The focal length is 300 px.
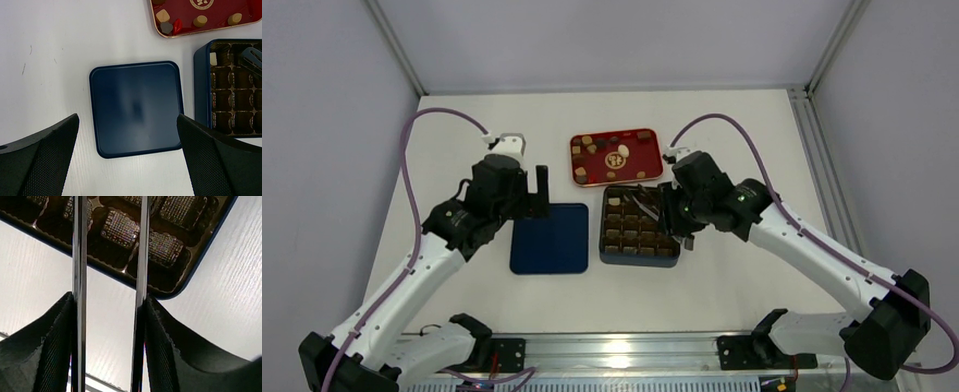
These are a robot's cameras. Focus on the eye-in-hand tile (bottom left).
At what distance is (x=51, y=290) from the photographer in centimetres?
32.7

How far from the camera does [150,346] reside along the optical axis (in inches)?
4.27

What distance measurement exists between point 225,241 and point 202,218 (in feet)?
0.112

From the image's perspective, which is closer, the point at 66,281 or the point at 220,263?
the point at 220,263

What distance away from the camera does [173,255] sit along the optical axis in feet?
0.923

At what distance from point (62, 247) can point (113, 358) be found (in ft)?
0.494

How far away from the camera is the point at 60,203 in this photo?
26.8 cm

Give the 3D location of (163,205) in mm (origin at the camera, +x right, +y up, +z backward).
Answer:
(29, 79, -266)

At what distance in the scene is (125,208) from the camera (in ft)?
0.842

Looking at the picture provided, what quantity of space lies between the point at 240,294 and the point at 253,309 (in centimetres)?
1.9

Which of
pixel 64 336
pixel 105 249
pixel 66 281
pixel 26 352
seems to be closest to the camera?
pixel 26 352

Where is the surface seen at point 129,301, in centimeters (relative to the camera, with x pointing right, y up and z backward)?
(-0.2, -0.7, -31.3)

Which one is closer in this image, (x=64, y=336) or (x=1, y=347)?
(x=1, y=347)

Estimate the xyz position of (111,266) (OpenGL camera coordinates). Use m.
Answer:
(-0.016, 0.023, -0.246)

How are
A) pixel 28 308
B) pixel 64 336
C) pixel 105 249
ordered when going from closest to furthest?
pixel 64 336 → pixel 105 249 → pixel 28 308

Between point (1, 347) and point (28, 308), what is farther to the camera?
point (28, 308)

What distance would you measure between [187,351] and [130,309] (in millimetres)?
235

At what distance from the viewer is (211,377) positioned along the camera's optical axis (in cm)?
4.7

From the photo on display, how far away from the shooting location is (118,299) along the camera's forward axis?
31.5 cm

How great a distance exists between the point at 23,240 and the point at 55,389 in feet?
0.830

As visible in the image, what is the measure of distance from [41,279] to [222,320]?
190 millimetres

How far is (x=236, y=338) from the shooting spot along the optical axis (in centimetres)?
30.5

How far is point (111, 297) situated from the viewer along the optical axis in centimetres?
31.5
